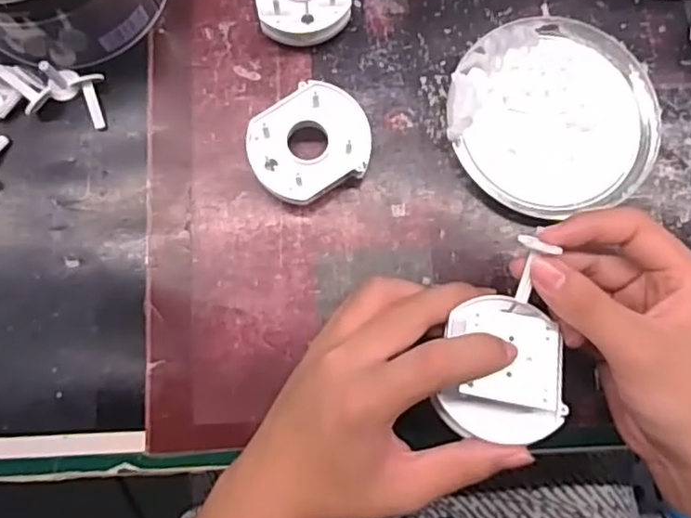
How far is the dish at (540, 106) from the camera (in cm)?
39.8
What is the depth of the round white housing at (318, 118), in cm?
38.3
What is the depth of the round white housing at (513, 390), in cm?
30.9
